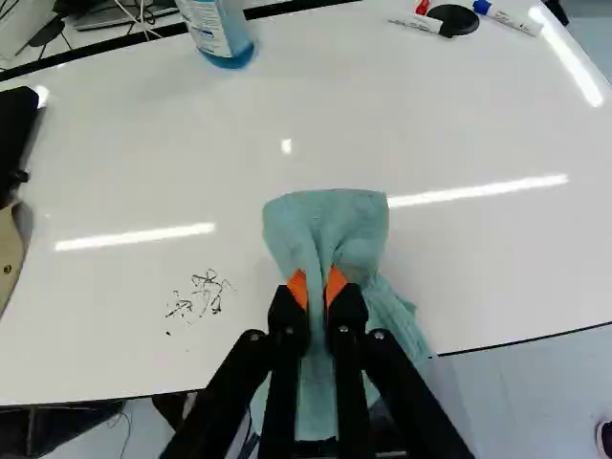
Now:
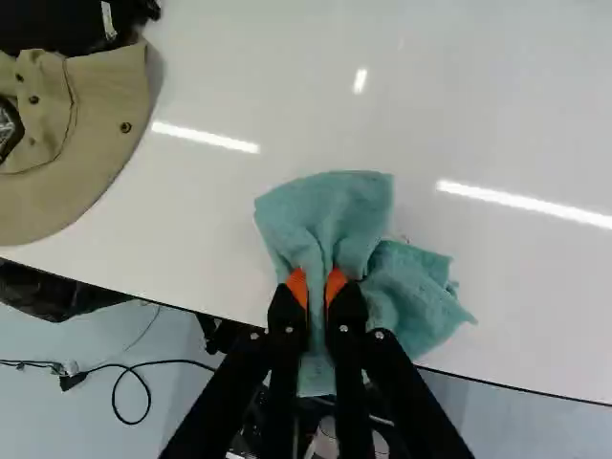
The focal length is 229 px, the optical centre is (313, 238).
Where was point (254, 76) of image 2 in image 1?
[98, 200]
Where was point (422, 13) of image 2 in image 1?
[210, 123]
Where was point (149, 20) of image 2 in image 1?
[22, 183]
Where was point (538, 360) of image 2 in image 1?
hidden
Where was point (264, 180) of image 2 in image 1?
[112, 275]
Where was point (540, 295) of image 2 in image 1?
hidden
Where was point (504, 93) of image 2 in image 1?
[273, 157]
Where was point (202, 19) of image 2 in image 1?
[58, 172]
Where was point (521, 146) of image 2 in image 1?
[292, 188]
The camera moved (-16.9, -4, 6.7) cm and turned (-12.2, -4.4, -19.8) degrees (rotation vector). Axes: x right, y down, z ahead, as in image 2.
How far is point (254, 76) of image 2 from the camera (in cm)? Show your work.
Match in image 1: (98, 200)
Lens distortion: small
Corrected for the turn = (98, 200) rotated by (12.2, 4.4, 19.8) degrees = (145, 81)
Shift in x = 145 - 254 = -109 px
Pixels from centre = 145 - 313 = -168 px
Depth = (focal length * move right - pixels from centre * move ahead) / shift = (229 * (-16.9) - (-168) * 6.7) / (-109) = (-3870.1 - (-1125.6)) / (-109) = -2744.5 / (-109) = 25.2 cm
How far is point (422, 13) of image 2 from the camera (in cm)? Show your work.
Match in image 1: (210, 123)
Lens distortion: too large to triangulate
Estimated depth ~ 23.8 cm
